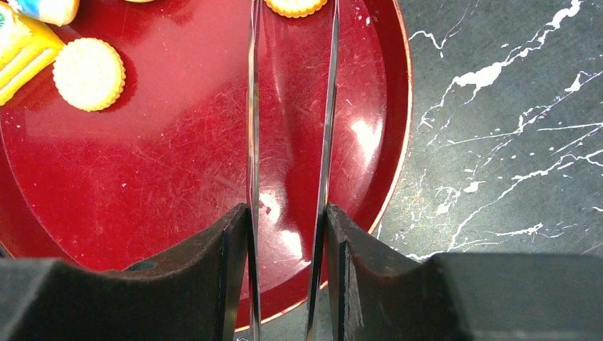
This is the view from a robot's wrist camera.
> What's the approach-axis offset to the yellow cookie at (89, 71) from the fingertips?
[A] 6.1 cm
[B] 10.0 cm
[C] 16.6 cm
[D] 3.7 cm
B
> Is the yellow cake slice beyond where the jaws end up after a 5 cm advance along their pointing direction?
[A] Yes
[B] No
A
